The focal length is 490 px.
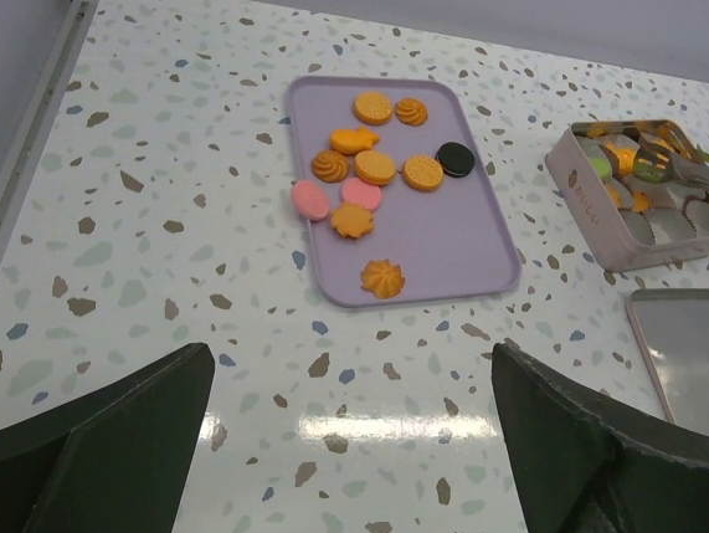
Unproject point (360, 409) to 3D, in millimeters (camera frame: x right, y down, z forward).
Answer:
(6, 123, 417)

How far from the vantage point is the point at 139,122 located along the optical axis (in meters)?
0.52

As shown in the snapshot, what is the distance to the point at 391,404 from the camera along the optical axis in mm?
423

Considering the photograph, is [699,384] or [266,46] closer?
[699,384]

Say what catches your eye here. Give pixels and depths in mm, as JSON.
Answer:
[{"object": "tin", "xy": [589, 208], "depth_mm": 550}, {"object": "lilac tray", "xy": [462, 245], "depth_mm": 521}]

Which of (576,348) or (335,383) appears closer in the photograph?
(335,383)

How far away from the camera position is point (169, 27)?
0.60 m

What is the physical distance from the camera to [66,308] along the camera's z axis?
41.4 centimetres

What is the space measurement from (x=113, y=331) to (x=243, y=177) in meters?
0.20

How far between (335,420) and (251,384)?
77 mm

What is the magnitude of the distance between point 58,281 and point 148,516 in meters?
0.38

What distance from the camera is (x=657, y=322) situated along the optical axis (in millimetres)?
521

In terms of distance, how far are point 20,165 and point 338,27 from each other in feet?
1.39

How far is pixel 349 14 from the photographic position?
693 millimetres

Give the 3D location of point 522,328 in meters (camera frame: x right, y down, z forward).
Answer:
(0.171, 0.063, 0.486)

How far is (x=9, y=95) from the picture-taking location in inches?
20.26

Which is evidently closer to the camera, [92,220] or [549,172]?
[92,220]

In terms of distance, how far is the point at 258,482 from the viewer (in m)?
0.38
